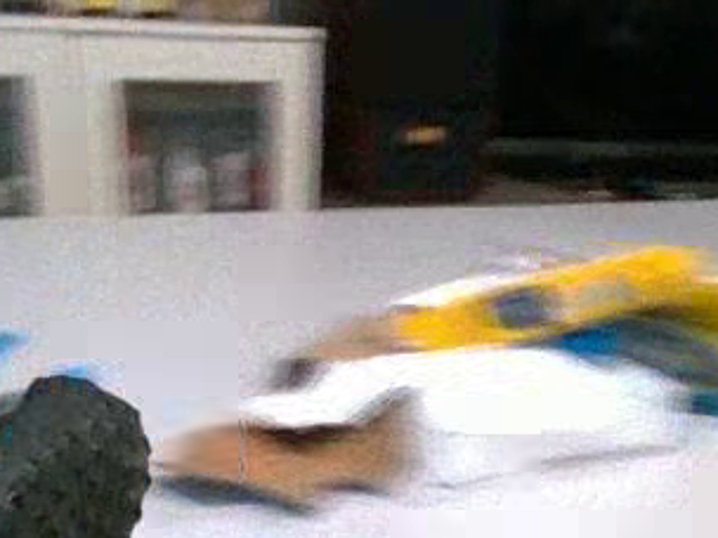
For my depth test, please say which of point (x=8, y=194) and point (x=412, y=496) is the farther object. Point (x=8, y=194) is further away.
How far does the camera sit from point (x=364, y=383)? About 486 mm from the camera.
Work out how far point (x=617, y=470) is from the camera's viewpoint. Close to 464 mm.
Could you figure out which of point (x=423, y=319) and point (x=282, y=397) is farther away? point (x=423, y=319)
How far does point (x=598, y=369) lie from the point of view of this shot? I'd estimate 522 mm.
